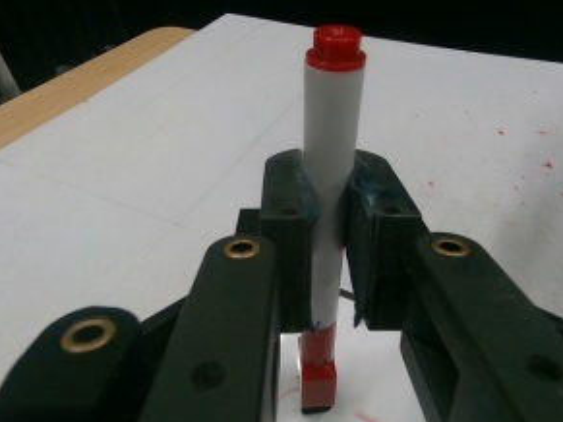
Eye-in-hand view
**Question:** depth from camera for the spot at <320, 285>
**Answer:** ~104 millimeters.

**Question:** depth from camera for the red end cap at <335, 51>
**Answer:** ~79 millimeters.

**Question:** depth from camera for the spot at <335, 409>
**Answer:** ~143 millimeters.

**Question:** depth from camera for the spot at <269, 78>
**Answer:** ~342 millimeters.

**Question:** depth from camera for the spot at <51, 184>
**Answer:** ~252 millimeters.

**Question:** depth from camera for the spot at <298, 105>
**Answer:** ~308 millimeters.

